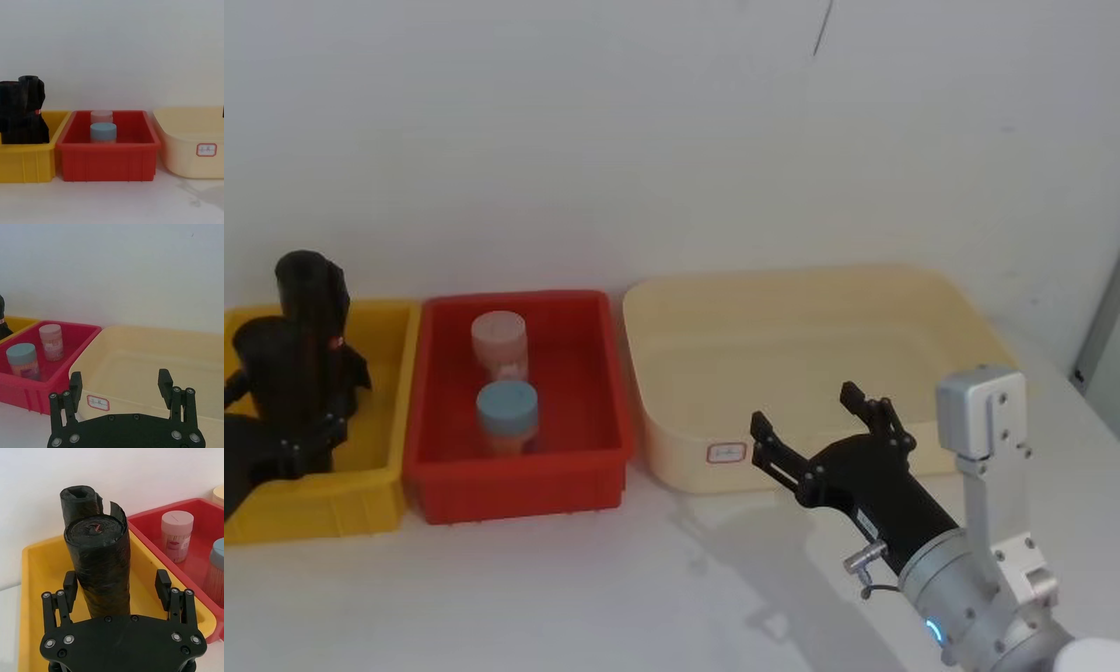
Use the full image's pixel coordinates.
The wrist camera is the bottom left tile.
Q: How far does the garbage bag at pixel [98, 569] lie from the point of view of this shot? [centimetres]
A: 13.2cm
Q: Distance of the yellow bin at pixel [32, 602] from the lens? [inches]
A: 9.2in
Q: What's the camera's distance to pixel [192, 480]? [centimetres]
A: 37.0cm
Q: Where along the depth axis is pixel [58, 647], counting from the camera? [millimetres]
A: 99mm
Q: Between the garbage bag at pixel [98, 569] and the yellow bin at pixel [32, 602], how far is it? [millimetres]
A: 145mm
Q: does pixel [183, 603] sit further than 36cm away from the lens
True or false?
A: False
